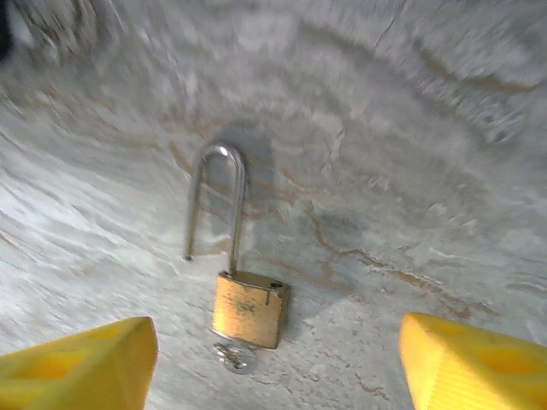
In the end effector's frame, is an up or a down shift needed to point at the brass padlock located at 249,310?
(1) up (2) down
2
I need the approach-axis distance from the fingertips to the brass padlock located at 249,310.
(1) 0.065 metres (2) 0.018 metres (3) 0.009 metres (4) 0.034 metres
4
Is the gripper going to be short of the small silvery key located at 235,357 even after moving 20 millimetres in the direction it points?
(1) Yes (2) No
1
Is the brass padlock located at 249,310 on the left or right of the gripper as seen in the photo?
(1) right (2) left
2
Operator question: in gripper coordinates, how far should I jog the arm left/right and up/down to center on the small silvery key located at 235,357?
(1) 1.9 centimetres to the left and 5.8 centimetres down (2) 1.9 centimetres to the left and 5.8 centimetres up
1
